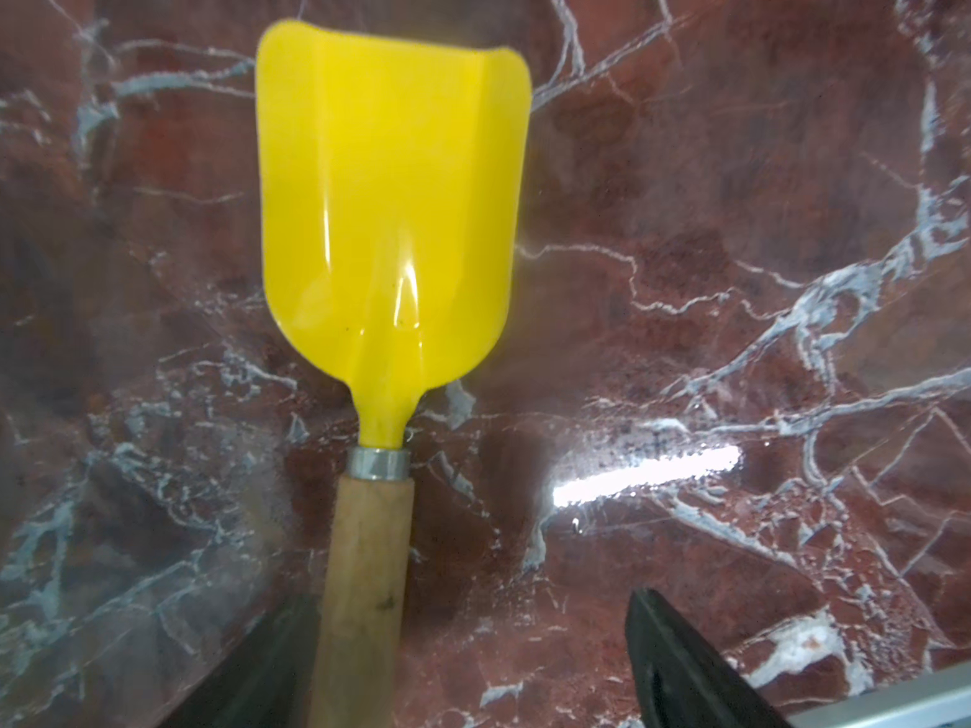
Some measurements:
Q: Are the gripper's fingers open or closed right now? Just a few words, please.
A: The gripper is open
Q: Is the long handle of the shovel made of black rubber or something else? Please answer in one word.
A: Wood
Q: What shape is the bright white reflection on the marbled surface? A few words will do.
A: A long, narrow strip
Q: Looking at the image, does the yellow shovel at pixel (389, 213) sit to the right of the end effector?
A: no
